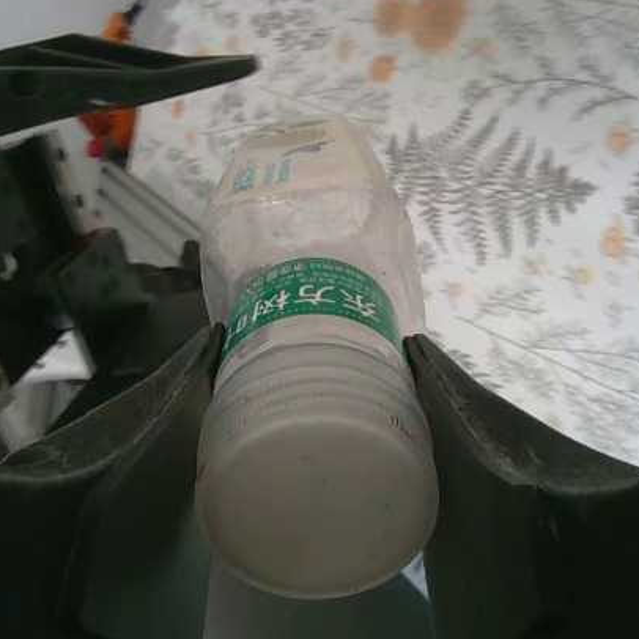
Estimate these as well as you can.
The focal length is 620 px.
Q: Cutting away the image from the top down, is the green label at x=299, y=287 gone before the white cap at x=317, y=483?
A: Yes
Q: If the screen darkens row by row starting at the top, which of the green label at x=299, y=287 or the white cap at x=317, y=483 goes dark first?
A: The green label
